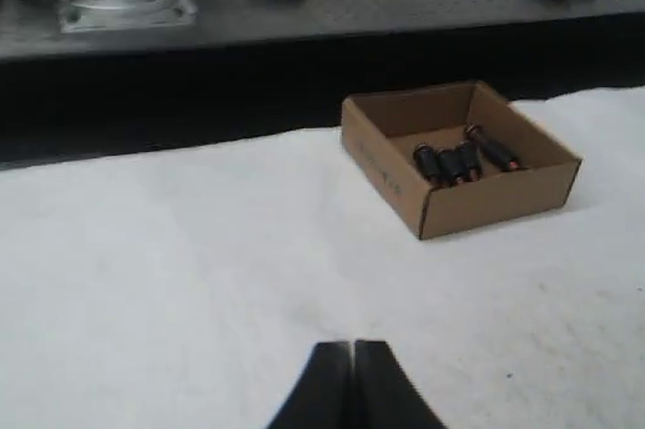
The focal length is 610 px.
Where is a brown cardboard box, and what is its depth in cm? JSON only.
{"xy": [402, 124], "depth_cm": 57.7}
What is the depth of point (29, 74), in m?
0.556
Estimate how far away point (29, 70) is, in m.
0.554
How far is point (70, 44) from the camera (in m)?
0.574
